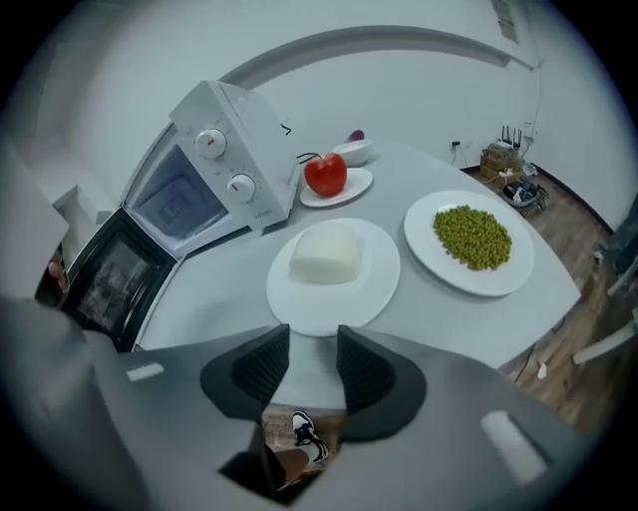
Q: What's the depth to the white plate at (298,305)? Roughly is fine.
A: ~0.15 m
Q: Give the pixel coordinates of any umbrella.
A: No umbrella visible
